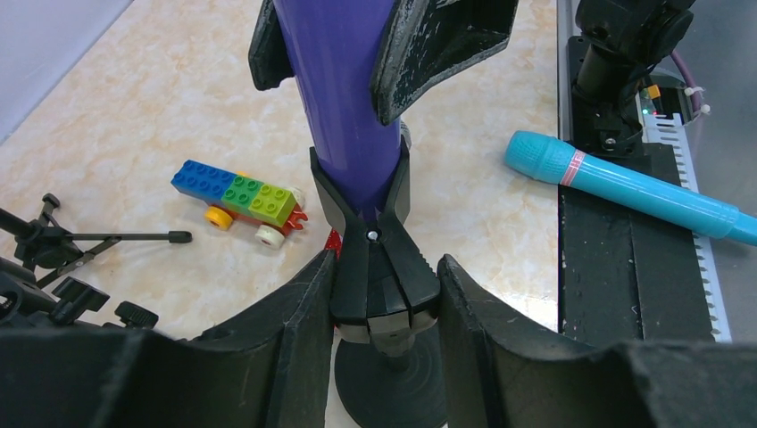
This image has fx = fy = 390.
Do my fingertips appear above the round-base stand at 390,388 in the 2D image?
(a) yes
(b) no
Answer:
a
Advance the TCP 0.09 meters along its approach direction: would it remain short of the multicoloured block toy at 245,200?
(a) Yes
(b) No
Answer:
a
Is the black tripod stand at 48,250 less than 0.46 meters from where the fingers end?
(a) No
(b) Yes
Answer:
b
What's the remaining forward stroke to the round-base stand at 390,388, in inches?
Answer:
0.4 inches
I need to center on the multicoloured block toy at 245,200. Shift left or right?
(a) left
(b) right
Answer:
a
